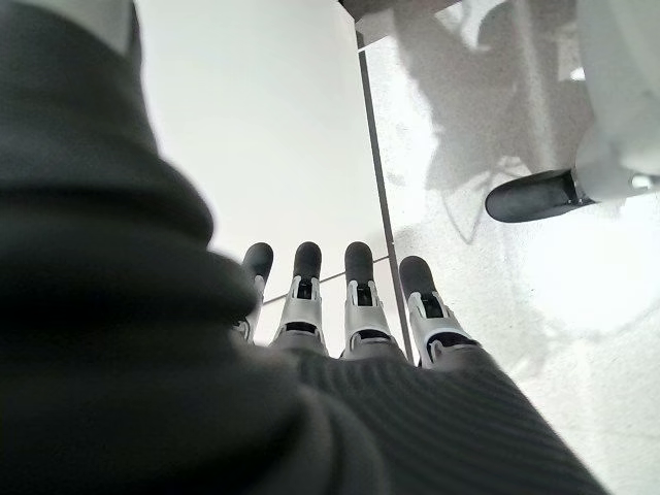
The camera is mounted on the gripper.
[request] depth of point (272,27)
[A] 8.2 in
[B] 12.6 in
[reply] B
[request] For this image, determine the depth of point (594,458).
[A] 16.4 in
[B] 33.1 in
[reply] A
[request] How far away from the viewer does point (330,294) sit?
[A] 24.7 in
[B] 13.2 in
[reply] B
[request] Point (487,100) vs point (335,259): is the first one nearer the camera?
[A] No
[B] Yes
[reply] A
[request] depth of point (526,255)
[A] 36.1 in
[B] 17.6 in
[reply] B
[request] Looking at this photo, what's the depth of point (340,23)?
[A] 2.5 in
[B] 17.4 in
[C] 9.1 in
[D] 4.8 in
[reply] B
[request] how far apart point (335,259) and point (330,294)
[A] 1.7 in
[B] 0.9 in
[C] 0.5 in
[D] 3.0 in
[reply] A
